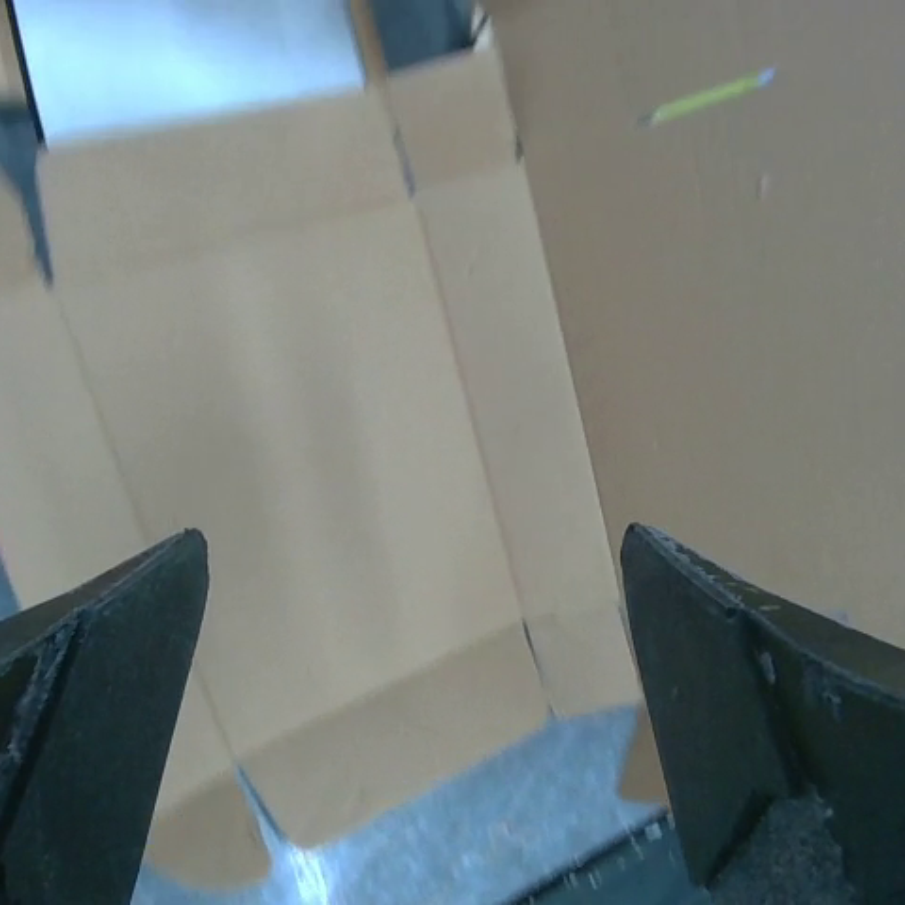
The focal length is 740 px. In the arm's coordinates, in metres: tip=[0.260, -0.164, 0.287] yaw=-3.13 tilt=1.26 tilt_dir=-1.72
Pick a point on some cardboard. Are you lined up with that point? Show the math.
Cardboard: pixel (291, 349)
Going straight down, the gripper lands at: (175, 652)
Gap right in the image ≈ 0.040 m
Gap up in the image ≈ 0.165 m
Image right, in the arm's axes = (cos(yaw), sin(yaw)) = (cos(-3.13), sin(-3.13)) = (-1.000, -0.012)
Image up, in the arm's axes = (-sin(yaw), cos(yaw)) = (0.012, -1.000)
Move = gap right × image right + gap up × image up = 0.040 × (-1.000, -0.012) + 0.165 × (0.012, -1.000) = (-0.038, -0.165) m
Target = tip + move = (0.260, -0.164) + (-0.038, -0.165) = (0.222, -0.329) m
Length of the move = √((-0.038)² + (-0.165)²) = 0.169 m
Lined up (within 0.02 m)? 0.169 ≥ 0.02, so no
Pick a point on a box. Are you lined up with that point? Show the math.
Box: pixel (329, 325)
Going straight down, the gripper lands at: (175, 652)
Gap right in the image ≈ 0.059 m
Gap up in the image ≈ 0.181 m
Image right, in the arm's axes = (cos(yaw), sin(yaw)) = (cos(-3.13), sin(-3.13)) = (-1.000, -0.012)
Image up, in the arm's axes = (-sin(yaw), cos(yaw)) = (0.012, -1.000)
Move = gap right × image right + gap up × image up = 0.059 × (-1.000, -0.012) + 0.181 × (0.012, -1.000) = (-0.057, -0.182) m
Target = tip + move = (0.260, -0.164) + (-0.057, -0.182) = (0.203, -0.346) m
Length of the move = √((-0.057)² + (-0.182)²) = 0.191 m
Lined up (within 0.02 m)? 0.191 ≥ 0.02, so no
